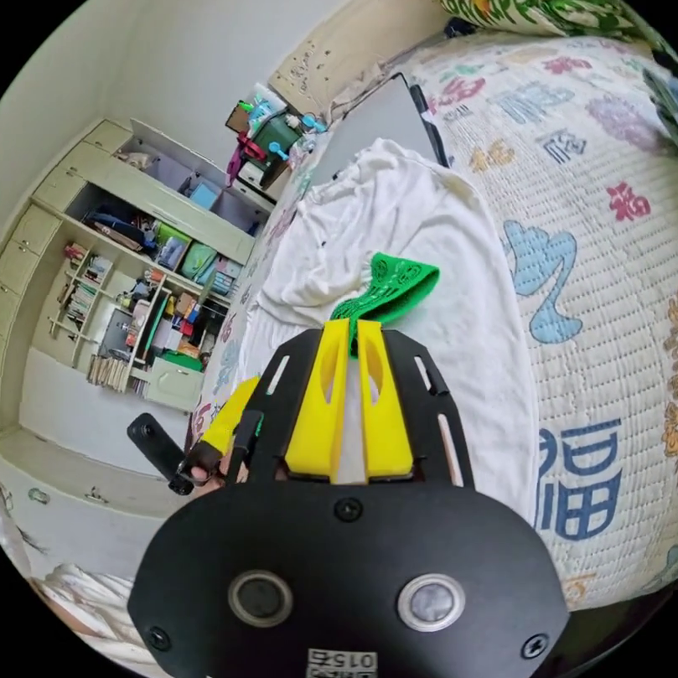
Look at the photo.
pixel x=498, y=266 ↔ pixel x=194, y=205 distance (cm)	372.0
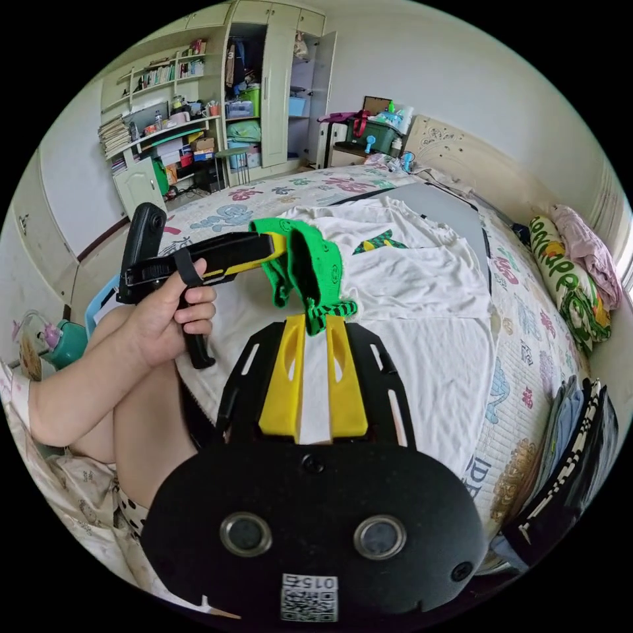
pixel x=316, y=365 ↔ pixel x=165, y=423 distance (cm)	25.9
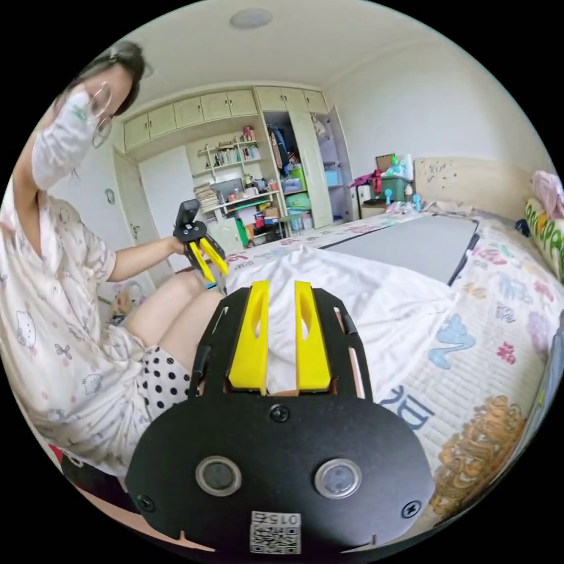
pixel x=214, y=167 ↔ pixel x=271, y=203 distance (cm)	142.4
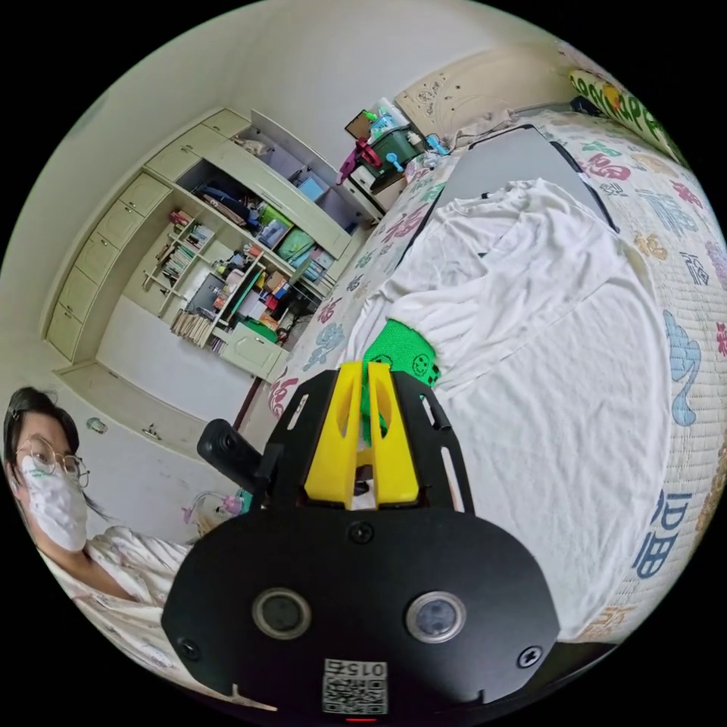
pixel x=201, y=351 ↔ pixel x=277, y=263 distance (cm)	172.5
